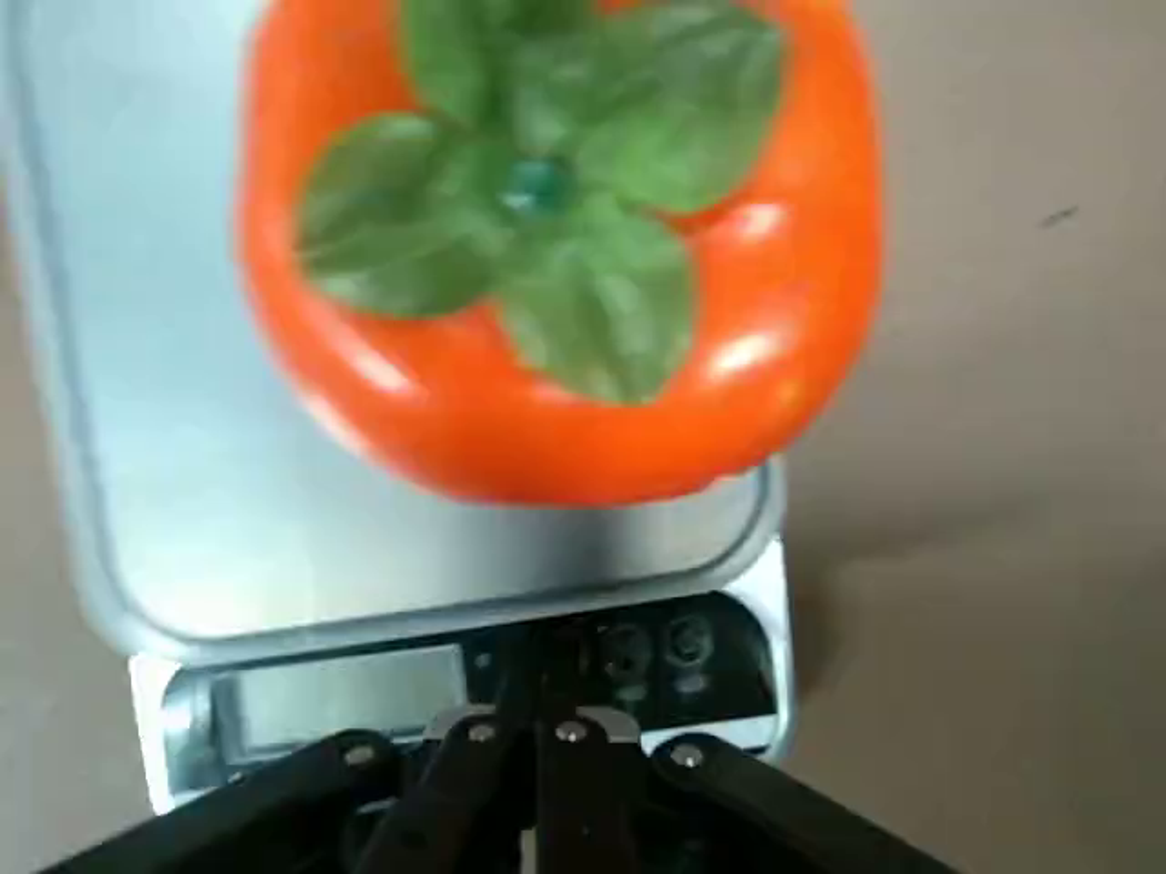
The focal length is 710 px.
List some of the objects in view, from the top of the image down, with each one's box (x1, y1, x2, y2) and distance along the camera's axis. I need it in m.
silver kitchen scale: [0, 0, 793, 812], 0.142 m
orange persimmon: [239, 0, 882, 504], 0.078 m

